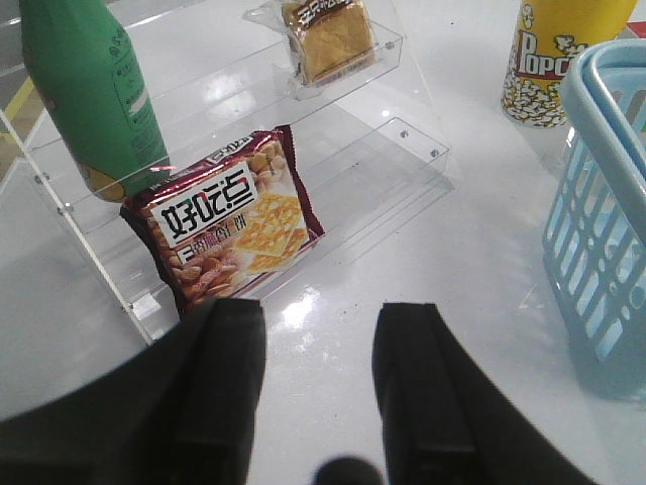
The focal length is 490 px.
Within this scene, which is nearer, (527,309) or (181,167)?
(181,167)

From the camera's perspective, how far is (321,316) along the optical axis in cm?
42.7

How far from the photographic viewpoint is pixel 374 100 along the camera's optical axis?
637 mm

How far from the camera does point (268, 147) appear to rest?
390 millimetres

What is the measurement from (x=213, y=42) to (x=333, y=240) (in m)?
0.432

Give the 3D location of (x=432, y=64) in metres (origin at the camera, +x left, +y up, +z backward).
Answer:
(-0.151, 0.216, -0.689)

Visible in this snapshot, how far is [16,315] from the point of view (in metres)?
0.437

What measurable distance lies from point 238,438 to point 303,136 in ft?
1.752

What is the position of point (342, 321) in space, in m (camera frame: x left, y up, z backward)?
(-0.016, -0.087, -0.424)

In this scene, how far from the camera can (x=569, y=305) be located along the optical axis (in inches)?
16.02

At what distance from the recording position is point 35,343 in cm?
41.9

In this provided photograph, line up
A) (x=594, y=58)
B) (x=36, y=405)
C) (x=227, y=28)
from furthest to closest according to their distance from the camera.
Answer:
(x=227, y=28) → (x=36, y=405) → (x=594, y=58)

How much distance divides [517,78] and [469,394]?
55.6cm

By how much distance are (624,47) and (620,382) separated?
238mm

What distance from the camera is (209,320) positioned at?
10.5 centimetres

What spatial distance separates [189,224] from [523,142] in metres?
0.400

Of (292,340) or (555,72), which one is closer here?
(292,340)

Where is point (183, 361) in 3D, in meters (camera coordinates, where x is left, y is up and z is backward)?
(0.024, -0.024, -0.086)

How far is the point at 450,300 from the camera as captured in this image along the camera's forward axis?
43.6 cm

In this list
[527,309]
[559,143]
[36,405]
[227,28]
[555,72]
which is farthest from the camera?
[227,28]

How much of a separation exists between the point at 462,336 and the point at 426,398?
353 mm

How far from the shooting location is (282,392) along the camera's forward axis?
384mm
